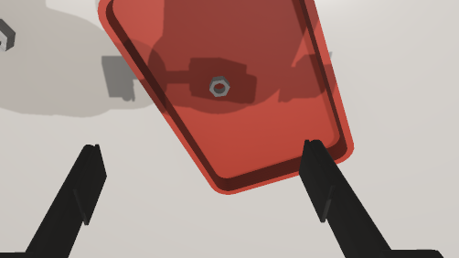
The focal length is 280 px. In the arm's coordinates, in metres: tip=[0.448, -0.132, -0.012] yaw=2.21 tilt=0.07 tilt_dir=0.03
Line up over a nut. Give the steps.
Nut: pixel (218, 91)
Spot straight below the gripper: (202, 92)
Offset right in the image ≈ 0.012 m
Offset up in the image ≈ 0.003 m
Image right, in the arm's axes = (cos(yaw), sin(yaw)) = (cos(2.21), sin(2.21)) = (-0.597, 0.803)
Image up, in the arm's axes = (-sin(yaw), cos(yaw)) = (-0.803, -0.597)
Move = offset right * image right + offset up * image up = 0.012 * (-0.597, 0.803) + 0.003 * (-0.803, -0.597) = (-0.010, 0.008) m
Target = tip + move = (0.448, -0.132) + (-0.010, 0.008) = (0.438, -0.124) m
Distance to move = sqrt((-0.010)^2 + 0.008^2) = 0.013 m
Lined up already (within 0.02 m)? 0.013 < 0.02, so yes
